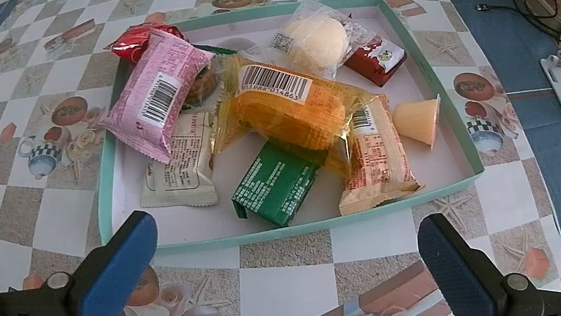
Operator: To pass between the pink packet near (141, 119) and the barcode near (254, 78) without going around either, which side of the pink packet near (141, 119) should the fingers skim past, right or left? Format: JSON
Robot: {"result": "right"}
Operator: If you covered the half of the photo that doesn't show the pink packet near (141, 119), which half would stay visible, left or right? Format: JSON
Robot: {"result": "left"}
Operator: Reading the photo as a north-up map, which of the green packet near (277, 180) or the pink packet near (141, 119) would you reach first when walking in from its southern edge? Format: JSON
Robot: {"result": "the green packet"}
